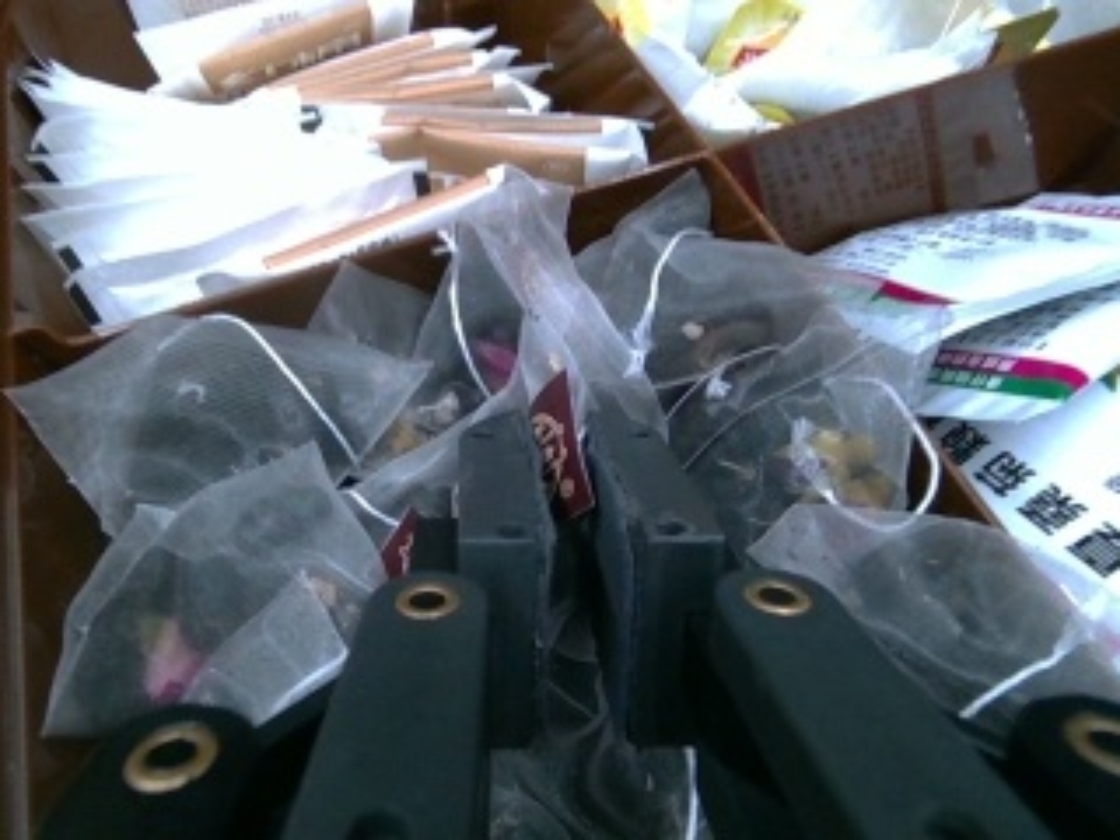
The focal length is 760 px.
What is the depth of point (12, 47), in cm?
16.2
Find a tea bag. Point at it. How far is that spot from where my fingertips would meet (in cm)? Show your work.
Where the fingertips would meet: at (548, 464), depth ≈ 11.2 cm
Tea bag: at (208, 393), depth ≈ 11.6 cm
Ahead = object depth − fingertip depth = 11.6 − 11.2 = 0.4 cm
Right of the fingertips ≈ -5.2 cm
Down from the fingertips ≈ -1.0 cm
Total distance = √(ahead² + right² + down²) = √(0.4² + (-5.2)² + (-1.0)²) = 5.3 cm
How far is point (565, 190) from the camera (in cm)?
13.3
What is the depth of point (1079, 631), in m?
0.075
